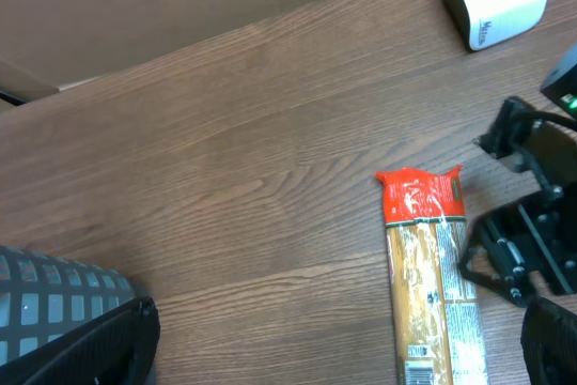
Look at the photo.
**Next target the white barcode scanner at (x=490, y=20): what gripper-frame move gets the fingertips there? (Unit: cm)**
17.6 cm to the right, then 7.6 cm up, then 36.6 cm forward

